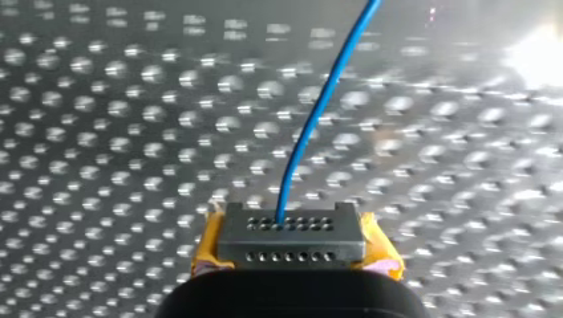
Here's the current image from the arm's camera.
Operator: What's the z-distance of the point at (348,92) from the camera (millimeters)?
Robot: Roughly 182 mm from the viewpoint.
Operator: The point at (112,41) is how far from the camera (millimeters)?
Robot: Around 197 mm.
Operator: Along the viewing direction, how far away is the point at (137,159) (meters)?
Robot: About 0.219 m from the camera.
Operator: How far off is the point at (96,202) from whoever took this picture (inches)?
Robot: 9.2 in.
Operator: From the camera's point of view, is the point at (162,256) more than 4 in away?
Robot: yes
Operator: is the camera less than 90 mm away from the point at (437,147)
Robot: no
